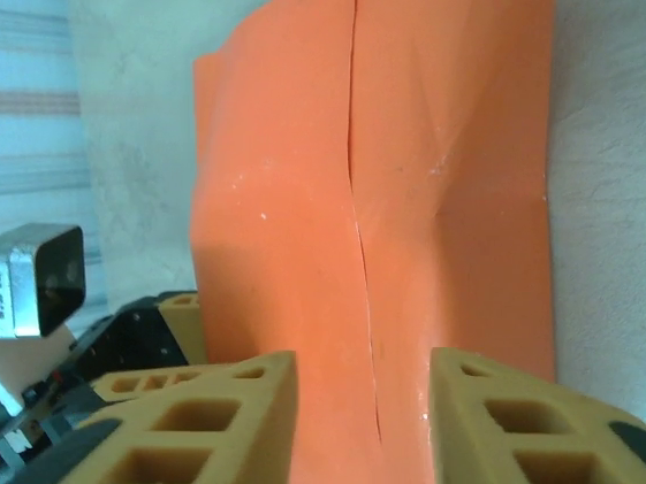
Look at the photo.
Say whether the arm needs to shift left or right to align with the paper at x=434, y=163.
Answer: right
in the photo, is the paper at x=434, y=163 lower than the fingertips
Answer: no
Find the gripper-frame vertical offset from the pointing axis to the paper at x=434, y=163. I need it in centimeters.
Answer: 2.4 up
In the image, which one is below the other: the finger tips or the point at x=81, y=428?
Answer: the point at x=81, y=428
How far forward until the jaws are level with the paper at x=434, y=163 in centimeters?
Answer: 5.5
